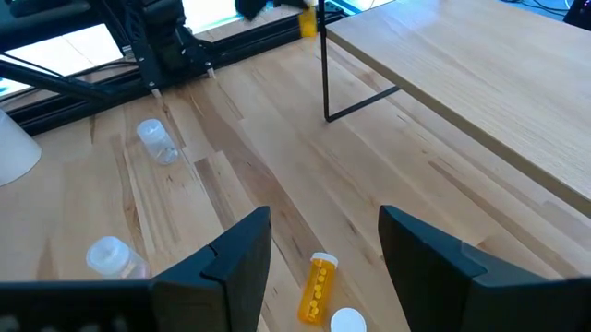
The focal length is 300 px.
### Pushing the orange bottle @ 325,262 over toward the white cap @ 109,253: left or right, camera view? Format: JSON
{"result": "left"}

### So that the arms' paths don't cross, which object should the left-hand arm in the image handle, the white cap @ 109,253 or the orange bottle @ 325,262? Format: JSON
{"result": "the white cap"}

